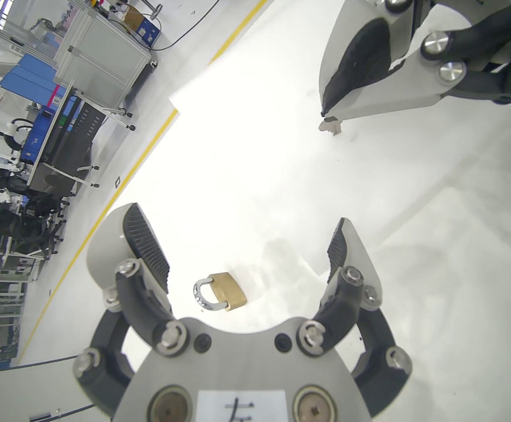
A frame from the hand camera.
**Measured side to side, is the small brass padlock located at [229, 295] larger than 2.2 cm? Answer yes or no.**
yes

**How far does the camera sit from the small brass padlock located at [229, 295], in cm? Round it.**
21 cm

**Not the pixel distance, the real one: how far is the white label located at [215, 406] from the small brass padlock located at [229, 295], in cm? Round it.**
17 cm

